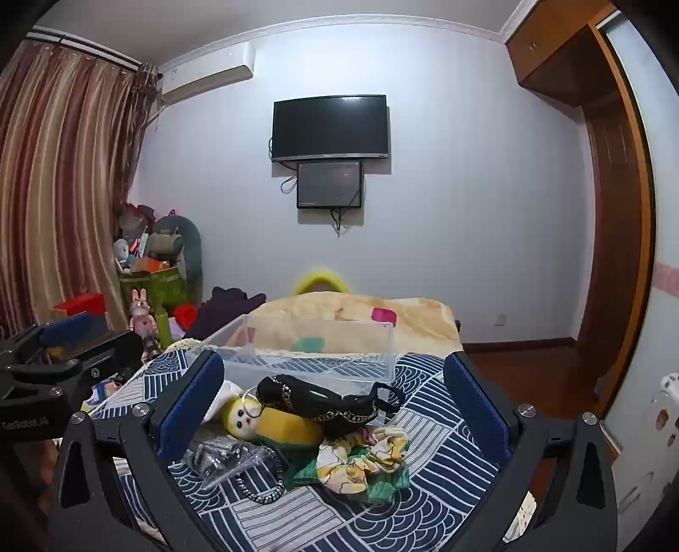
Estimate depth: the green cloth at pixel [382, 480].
Roughly 16.4 centimeters
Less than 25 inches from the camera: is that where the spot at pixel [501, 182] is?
No
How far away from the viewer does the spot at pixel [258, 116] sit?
Roughly 149.2 centimeters
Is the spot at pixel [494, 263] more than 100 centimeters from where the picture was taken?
Yes
